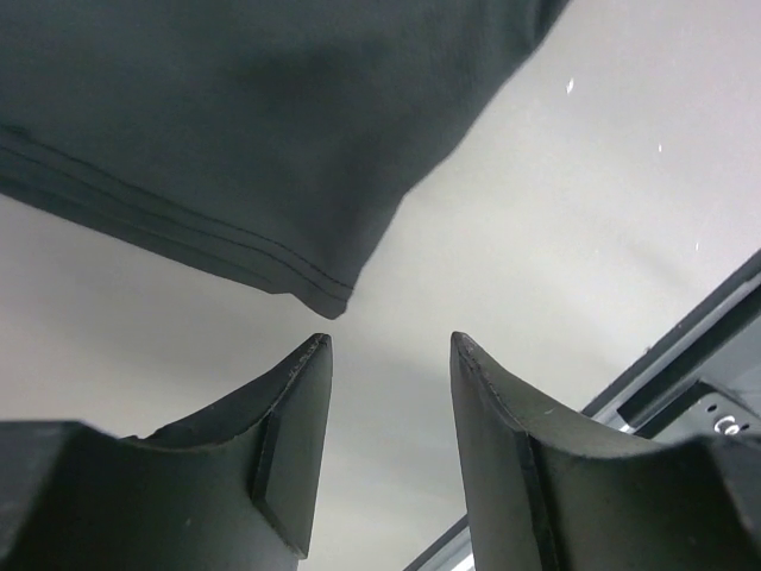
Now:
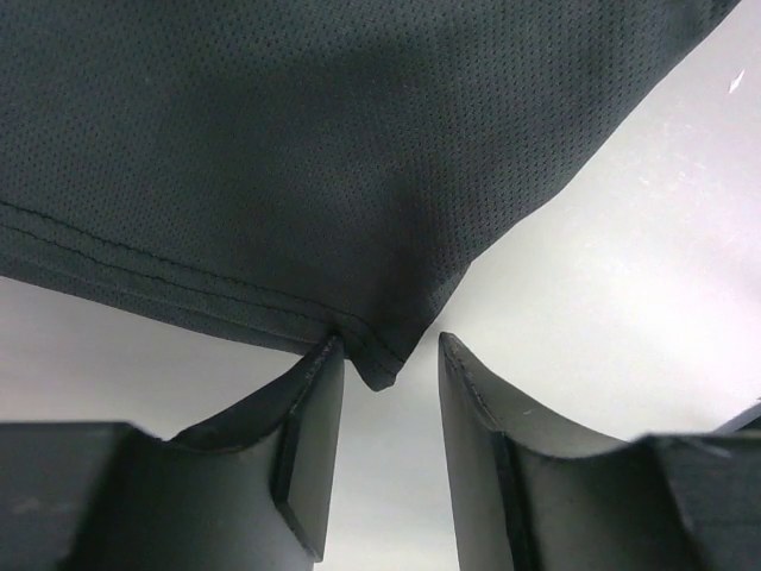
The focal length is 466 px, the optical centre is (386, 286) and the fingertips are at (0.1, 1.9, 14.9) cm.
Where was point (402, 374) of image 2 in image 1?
[352, 302]
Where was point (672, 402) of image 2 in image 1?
[574, 347]
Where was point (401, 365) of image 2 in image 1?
[350, 292]
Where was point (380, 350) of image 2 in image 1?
[331, 285]
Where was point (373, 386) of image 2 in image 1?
[328, 314]
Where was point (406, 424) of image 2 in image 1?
[359, 356]
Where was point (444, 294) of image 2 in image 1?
[376, 237]
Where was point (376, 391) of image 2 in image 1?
[331, 319]
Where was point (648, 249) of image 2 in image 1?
[530, 208]
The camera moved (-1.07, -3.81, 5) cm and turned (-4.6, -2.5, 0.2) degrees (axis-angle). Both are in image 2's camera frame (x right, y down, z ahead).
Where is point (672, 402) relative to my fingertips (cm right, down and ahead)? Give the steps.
Match in image 1: (574, 347)
Lens distortion: small
Without the rotation = (574, 347) rotated by (4.6, 2.5, -0.2) degrees = (597, 309)
Disparity in y = 309 − 402 = -93 px
Pixels from centre = 309 − 286 = 23 px
Depth = (focal length × move down − pixels from centre × move ahead) / disparity = (466 × (-3.81) − 23 × 5) / (-93) = (-1775.46 − 115) / (-93) = -1890.46 / (-93) = 20.3 cm
Right of the camera ≈ 12.6 cm
Down from the camera ≈ 5.2 cm
From the fingertips = (right, down, depth) − fingertips = (12.6, 5.2, 20.3) − (0.1, 1.9, 14.9) = (12.5, 3.3, 5.4) cm
Would closing now pinch that exact spot? no
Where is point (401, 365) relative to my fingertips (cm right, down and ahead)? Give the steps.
Match in image 1: (350, 292)
Lens distortion: small
Without the rotation = (350, 292) rotated by (4.6, 2.5, -0.2) degrees = (370, 255)
Disparity in y = 255 − 365 = -110 px
Pixels from centre = 255 − 286 = -31 px
Depth = (focal length × move down − pixels from centre × move ahead) / disparity = (466 × (-3.81) − (-31) × 5) / (-110) = (-1775.46 − (-155)) / (-110) = -1620.46 / (-110) = 14.7 cm
Right of the camera = (x − centre x) × depth / focal length = (401 − 386) × 14.7 / 466 = 0.5 cm
Down from the camera = (y − centre y) × depth / focal length = (365 − 286) × 14.7 / 466 = 2.5 cm
From the fingertips = (right, down, depth) − fingertips = (0.5, 2.5, 14.7) − (0.1, 1.9, 14.9) = (0.4, 0.6, -0.2) cm
Would closing now pinch that exact spot? yes
